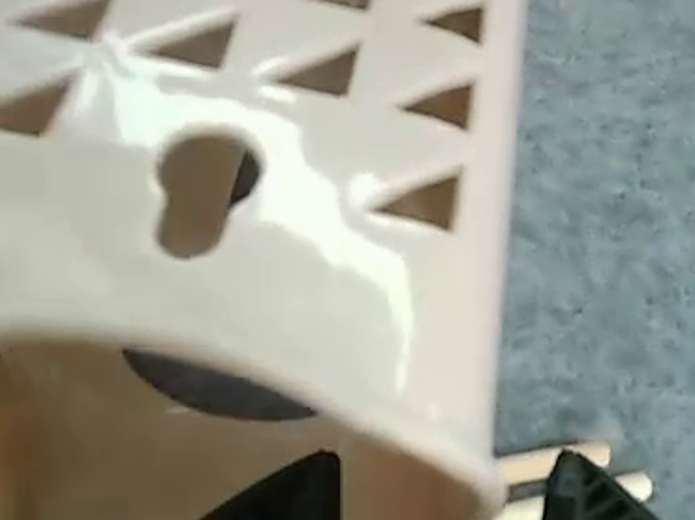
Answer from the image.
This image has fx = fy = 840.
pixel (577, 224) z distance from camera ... 19.6cm
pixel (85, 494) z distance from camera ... 15.3cm
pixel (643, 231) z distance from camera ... 19.7cm
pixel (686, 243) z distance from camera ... 19.7cm
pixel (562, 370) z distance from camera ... 17.9cm
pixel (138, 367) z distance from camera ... 16.8cm
